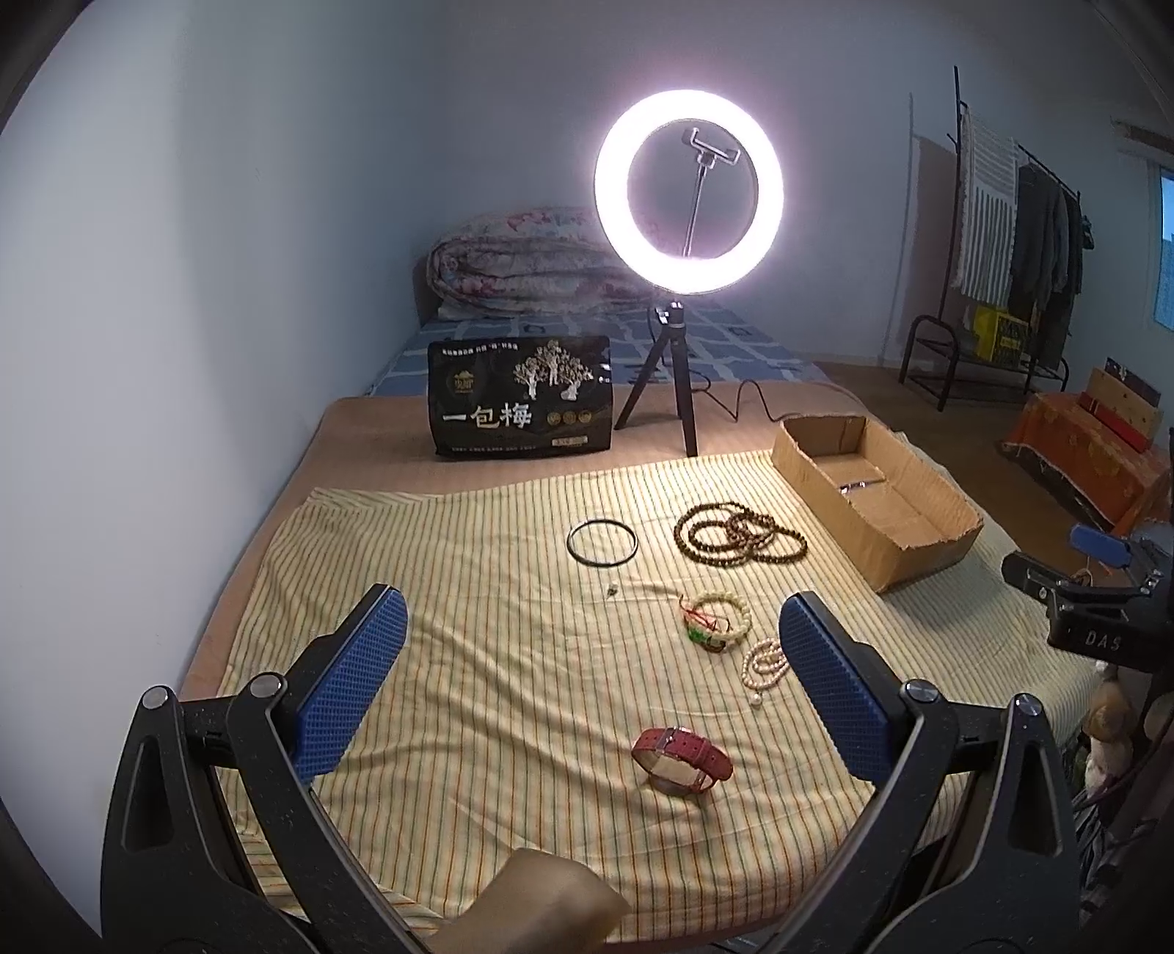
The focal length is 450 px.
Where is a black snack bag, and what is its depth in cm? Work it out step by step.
Position in the image: (521, 400)
Opposite edges: (427, 400), (612, 393)
Size in the image = √((612 − 427)² + (400 − 393)²) = 185 px
True size ≈ 23.9 cm
Depth = focal length × true size / size in the image = 450 × 23.9 / 185 = 58.1 cm
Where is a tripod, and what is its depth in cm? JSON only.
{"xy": [676, 351], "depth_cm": 57.8}
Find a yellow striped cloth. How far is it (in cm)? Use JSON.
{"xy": [469, 587], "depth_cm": 39.6}
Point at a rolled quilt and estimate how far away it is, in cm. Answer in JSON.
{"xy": [513, 265], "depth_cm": 121.5}
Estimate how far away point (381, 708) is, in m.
0.28
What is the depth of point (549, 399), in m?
0.57
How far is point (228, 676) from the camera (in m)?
0.27
